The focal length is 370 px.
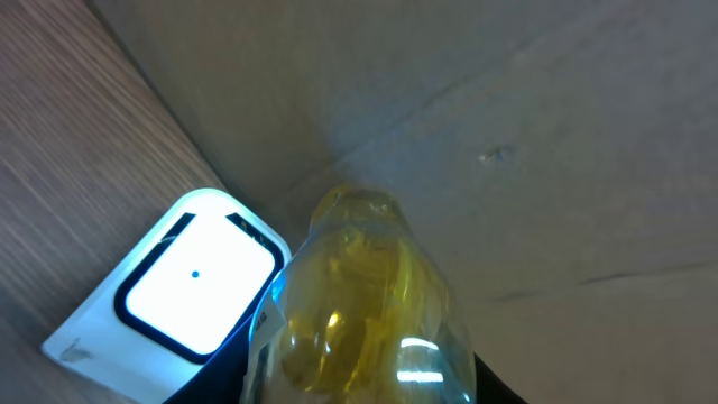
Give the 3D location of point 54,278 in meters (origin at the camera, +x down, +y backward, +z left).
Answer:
(0.050, -0.229, 0.192)

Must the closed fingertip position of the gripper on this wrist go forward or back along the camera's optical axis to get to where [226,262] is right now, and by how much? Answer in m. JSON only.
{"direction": "forward", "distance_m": 0.131}

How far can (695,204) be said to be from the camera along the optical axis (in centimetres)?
17.5

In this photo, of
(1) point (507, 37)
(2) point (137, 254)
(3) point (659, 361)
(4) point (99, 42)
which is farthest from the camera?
(4) point (99, 42)

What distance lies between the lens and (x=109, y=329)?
0.623ft

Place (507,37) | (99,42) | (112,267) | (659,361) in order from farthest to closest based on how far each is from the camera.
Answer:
(99,42), (112,267), (659,361), (507,37)

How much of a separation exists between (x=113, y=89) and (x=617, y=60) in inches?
13.63

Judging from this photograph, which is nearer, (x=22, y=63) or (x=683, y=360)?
(x=683, y=360)

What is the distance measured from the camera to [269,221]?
0.347 meters

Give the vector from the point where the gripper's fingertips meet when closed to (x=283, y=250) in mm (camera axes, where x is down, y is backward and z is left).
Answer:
(-1, -149, 48)

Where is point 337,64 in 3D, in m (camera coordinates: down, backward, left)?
(-0.088, -0.235, 0.012)

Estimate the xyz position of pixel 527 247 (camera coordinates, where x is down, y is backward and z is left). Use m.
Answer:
(0.030, -0.229, -0.109)

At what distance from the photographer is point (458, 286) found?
273 millimetres

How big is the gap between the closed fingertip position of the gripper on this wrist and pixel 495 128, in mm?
155

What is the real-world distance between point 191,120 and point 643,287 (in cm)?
35.8

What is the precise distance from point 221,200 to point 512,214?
7.12 inches

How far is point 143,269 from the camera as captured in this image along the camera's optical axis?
0.202 metres

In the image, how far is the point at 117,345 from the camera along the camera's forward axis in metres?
0.192

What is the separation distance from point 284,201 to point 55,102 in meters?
0.183

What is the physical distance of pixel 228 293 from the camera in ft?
0.733

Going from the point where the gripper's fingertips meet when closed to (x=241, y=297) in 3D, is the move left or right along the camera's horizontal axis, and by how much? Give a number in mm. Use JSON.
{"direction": "left", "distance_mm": 71}

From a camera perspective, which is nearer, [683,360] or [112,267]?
[683,360]

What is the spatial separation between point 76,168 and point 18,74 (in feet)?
0.252

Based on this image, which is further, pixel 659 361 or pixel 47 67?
pixel 47 67

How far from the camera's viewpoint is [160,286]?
0.675 ft

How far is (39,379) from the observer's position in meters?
0.209

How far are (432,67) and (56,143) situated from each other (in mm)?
264
